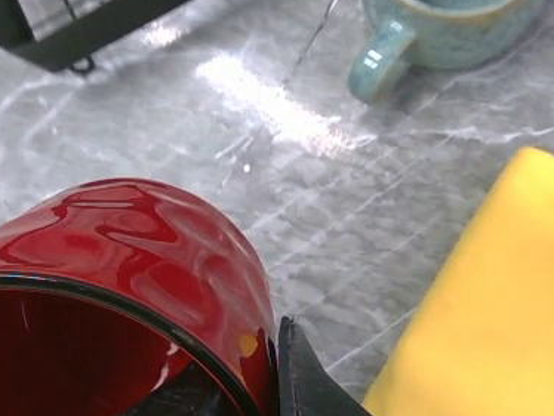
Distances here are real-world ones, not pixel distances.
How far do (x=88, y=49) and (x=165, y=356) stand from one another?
0.885ft

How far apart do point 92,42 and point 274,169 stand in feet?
0.454

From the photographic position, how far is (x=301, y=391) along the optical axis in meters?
0.093

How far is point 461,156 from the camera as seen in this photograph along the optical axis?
1.205 feet

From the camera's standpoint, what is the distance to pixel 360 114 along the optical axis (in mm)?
380

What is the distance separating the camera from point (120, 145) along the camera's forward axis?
1.340ft

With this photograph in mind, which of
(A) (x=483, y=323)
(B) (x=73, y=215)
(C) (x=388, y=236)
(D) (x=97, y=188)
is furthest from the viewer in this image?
(C) (x=388, y=236)

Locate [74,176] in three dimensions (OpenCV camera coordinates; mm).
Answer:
(-142, -21, 413)

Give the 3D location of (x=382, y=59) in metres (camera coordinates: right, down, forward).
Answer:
(0.055, -0.076, 0.309)

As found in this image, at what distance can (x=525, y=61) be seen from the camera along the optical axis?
36.4cm

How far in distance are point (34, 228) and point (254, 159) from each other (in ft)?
0.903

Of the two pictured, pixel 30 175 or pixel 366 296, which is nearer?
pixel 366 296

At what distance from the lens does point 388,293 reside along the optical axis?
370mm

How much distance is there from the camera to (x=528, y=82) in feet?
1.191

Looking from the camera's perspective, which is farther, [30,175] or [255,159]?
[30,175]

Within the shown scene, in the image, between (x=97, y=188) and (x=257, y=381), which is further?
(x=97, y=188)

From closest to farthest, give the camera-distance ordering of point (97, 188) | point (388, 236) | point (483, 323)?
point (97, 188)
point (483, 323)
point (388, 236)

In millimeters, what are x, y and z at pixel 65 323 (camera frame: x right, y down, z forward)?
(-60, 33, 163)

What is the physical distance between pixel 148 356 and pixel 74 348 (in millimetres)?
21

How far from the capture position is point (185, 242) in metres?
0.132

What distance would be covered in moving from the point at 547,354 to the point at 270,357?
26.2 cm

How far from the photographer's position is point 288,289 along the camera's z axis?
38.1 centimetres

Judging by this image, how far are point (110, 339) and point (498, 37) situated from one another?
0.845ft
